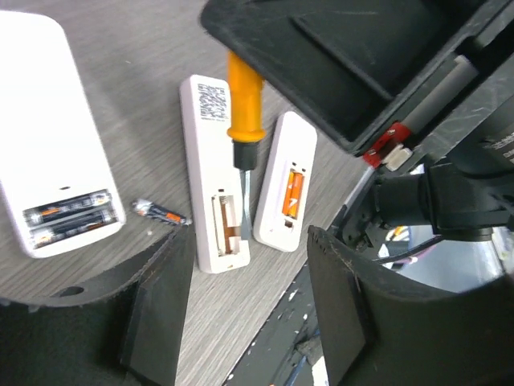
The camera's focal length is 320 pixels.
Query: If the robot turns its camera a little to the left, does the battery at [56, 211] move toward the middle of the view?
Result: Yes
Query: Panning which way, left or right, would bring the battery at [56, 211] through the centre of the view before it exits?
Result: Left
